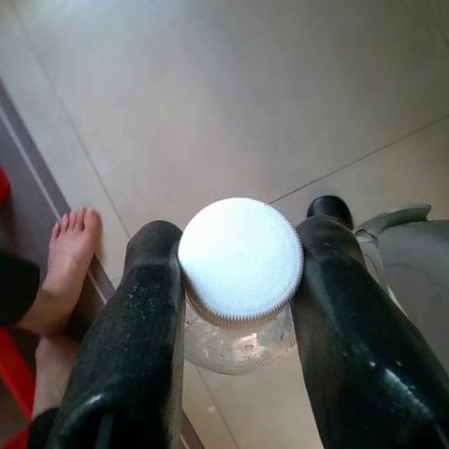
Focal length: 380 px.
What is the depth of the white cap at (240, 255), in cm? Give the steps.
True span ≈ 2.9 cm
Edges: (225, 199), (259, 323)
Apparent span = √((259 - 225)² + (323 - 199)²) = 129 px
Distance from the camera = focal length × true span / apparent span = 380 × 2.9 / 129 = 8.5 cm
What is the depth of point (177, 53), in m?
0.653
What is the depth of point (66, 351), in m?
0.666
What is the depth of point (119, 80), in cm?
67.8
